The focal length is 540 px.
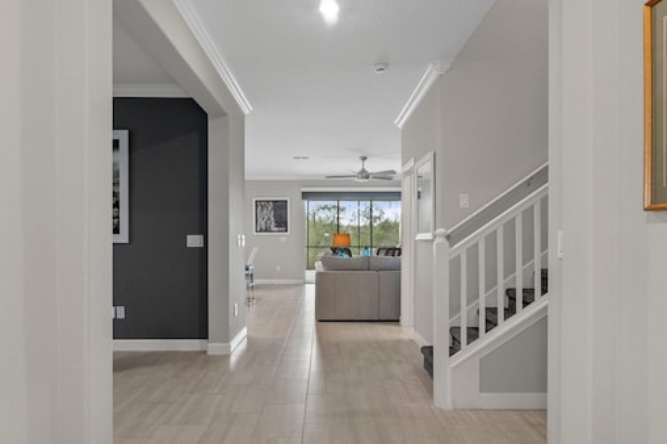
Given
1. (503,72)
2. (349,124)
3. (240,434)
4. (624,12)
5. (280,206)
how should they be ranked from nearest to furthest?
1. (624,12)
2. (240,434)
3. (503,72)
4. (349,124)
5. (280,206)

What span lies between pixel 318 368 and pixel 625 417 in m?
3.21

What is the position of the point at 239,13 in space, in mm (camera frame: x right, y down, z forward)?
(-632, -1397, 3687)

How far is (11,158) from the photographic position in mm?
1644

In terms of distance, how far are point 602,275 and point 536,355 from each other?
1931 mm

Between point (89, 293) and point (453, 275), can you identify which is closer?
point (89, 293)

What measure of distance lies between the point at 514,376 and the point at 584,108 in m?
2.23

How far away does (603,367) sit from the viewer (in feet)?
5.96

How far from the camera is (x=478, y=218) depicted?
15.4 feet

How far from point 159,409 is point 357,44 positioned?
3025 millimetres

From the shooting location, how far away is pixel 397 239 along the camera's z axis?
13.8m

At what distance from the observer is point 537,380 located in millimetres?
3569

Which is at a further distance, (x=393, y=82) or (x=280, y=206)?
(x=280, y=206)

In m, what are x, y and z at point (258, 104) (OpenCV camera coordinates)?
(-0.85, -1.32, 6.15)

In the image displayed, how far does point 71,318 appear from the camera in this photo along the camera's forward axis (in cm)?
187

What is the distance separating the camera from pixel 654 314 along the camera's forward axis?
1.68 m

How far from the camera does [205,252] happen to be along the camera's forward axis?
17.9 ft

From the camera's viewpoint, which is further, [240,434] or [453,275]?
[453,275]

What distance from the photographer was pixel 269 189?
13732 millimetres

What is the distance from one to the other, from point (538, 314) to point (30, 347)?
2.95 m

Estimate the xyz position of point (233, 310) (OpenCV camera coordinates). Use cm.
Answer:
(-102, 90, 550)

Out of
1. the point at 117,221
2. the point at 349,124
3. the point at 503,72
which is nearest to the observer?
the point at 503,72

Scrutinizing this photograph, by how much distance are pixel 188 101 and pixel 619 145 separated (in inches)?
176
